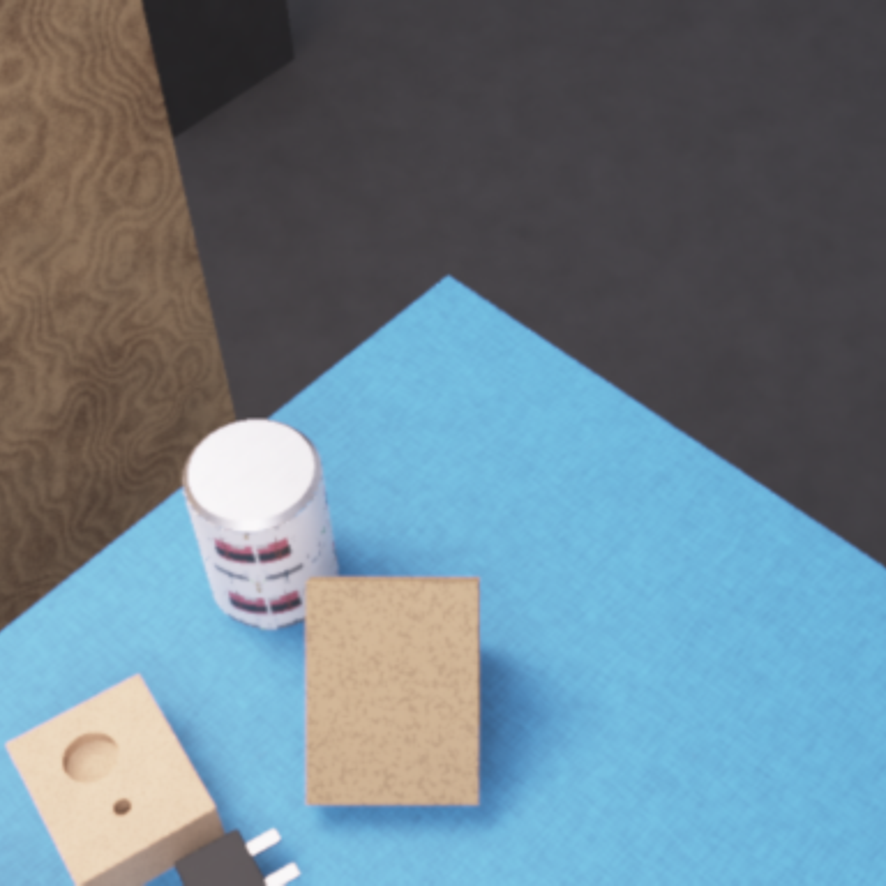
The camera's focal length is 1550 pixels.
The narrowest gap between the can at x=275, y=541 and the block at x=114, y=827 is 66 mm.
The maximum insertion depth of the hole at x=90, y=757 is 10 mm.
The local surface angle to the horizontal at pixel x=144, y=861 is 89 deg.
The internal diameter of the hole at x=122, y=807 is 10 mm.
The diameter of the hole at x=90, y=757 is 29 mm.
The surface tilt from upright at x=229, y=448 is 90 deg.
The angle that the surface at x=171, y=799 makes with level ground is 0 deg.
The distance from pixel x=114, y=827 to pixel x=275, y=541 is 165 mm.
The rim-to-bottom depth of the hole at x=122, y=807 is 11 mm.
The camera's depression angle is 53 deg.
